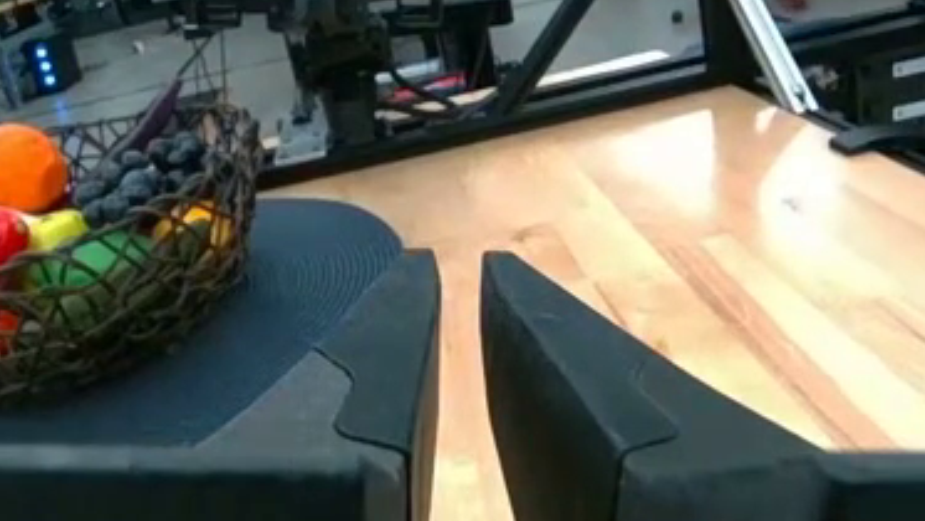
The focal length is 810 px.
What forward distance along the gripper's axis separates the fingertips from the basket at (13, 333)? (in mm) 266 mm
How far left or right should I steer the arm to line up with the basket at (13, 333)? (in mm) left: 205 mm
